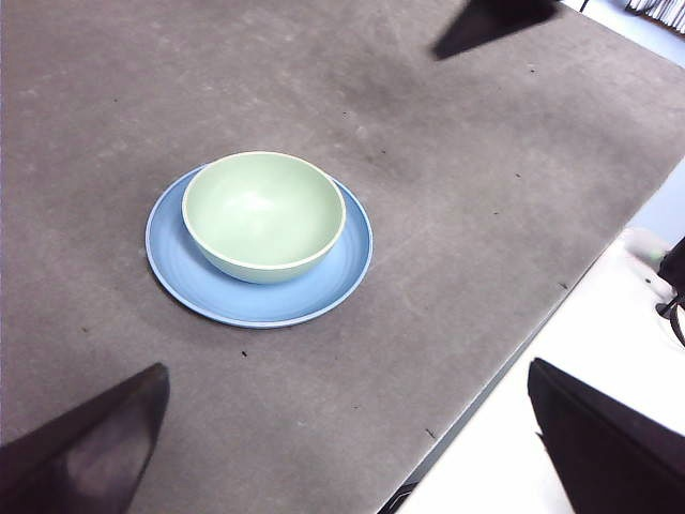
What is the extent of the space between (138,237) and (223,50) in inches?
12.88

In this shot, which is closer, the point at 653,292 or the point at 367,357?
the point at 367,357

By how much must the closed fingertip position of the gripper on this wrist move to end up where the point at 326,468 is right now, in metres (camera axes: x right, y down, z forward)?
(-0.018, 0.120, 0.223)

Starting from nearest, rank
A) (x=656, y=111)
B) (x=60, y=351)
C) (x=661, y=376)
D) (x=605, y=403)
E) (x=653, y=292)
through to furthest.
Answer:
(x=605, y=403) → (x=60, y=351) → (x=661, y=376) → (x=653, y=292) → (x=656, y=111)

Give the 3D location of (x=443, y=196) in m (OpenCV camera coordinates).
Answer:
(0.104, -0.068, 0.541)

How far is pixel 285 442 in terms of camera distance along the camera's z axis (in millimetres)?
352

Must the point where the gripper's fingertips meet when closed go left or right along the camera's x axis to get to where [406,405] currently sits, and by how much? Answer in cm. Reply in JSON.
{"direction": "right", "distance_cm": 4.3}

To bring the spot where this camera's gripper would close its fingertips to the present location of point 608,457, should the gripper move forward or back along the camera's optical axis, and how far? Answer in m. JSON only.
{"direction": "back", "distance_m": 0.034}

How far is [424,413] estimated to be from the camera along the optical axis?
383 mm

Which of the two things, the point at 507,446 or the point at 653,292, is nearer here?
the point at 507,446

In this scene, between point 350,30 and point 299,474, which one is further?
point 350,30

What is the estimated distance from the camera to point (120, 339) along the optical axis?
1.252 ft

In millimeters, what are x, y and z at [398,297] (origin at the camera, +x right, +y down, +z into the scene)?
(44, 37, 448)

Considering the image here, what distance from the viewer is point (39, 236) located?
42.8 cm

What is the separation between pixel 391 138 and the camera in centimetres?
58.9

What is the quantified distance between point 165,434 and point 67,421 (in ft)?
0.916

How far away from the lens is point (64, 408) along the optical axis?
34.4cm

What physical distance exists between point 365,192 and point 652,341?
31.7 centimetres

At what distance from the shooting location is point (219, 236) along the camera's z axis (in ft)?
1.456

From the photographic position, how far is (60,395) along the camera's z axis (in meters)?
0.348

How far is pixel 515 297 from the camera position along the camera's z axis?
1.540 ft

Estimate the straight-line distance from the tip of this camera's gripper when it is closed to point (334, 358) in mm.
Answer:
282

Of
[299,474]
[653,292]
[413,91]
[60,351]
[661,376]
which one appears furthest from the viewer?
[413,91]

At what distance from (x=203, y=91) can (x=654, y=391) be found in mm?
570

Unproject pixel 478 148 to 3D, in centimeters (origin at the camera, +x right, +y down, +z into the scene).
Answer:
(16.0, -13.6, 60.6)

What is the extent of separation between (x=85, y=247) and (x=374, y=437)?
0.968 feet

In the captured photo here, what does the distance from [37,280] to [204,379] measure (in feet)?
0.547
